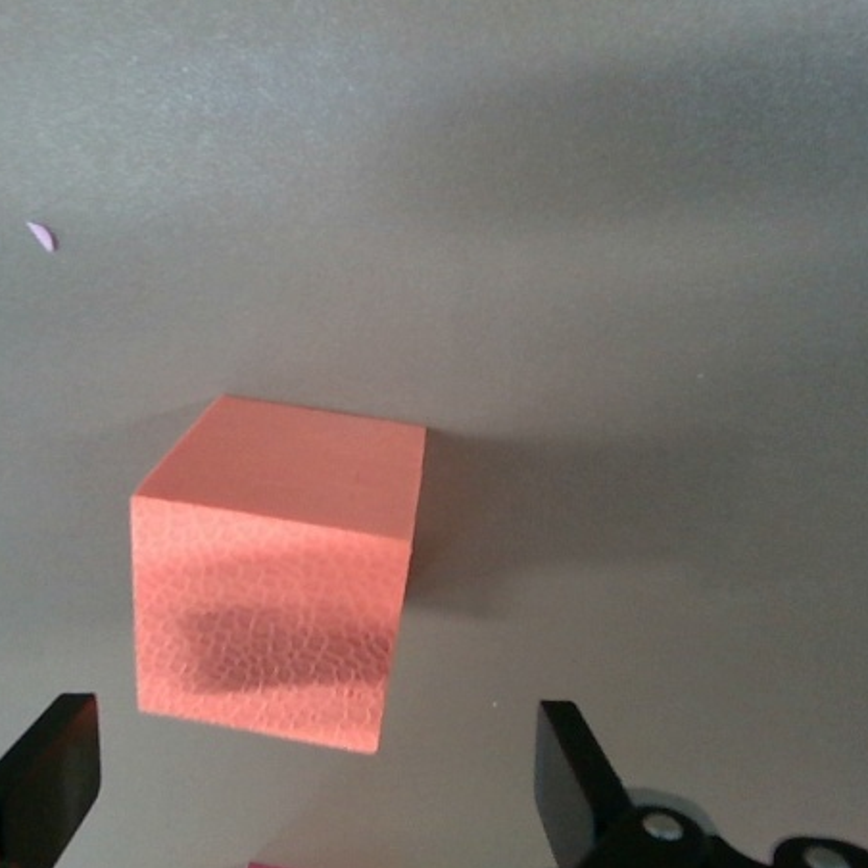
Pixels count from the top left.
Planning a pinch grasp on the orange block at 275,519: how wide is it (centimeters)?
5.6
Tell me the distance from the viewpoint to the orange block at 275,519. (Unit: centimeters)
14.5
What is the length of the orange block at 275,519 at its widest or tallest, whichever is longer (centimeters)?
8.1
